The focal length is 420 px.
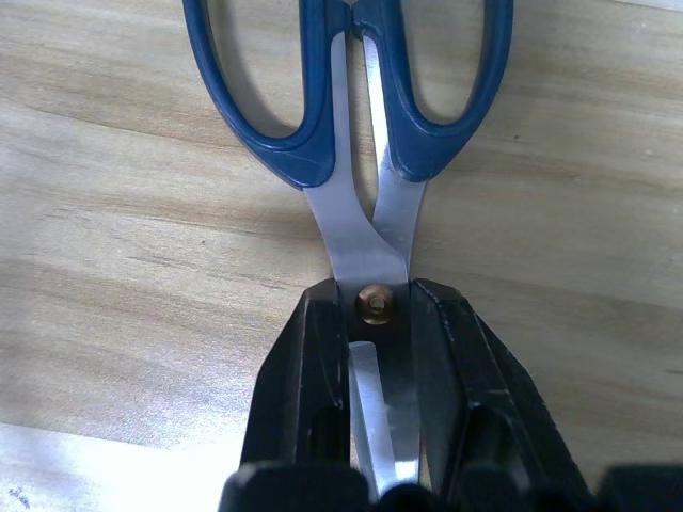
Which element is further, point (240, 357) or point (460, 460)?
point (240, 357)

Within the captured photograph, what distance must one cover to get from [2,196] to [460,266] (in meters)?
0.12

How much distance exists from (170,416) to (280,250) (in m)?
0.05

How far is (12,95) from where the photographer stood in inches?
4.47

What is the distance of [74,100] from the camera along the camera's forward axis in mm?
114

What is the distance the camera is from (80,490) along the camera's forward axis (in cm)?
11.0

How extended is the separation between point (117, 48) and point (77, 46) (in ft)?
0.04

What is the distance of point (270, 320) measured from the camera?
0.366 ft

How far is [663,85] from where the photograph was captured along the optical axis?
11.4 cm

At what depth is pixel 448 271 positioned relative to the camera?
0.11 metres

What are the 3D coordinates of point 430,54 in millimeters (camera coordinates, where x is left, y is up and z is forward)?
(-24, 55, 113)

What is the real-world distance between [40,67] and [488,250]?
132 millimetres

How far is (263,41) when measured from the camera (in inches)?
4.45

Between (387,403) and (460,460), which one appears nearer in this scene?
(460,460)

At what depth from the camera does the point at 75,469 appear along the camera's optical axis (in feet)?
0.36

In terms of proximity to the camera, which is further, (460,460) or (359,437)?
(359,437)

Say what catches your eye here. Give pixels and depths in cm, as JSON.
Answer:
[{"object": "scissors", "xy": [342, 97], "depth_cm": 10.6}]

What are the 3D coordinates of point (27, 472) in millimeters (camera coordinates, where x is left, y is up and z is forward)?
(83, -57, 110)
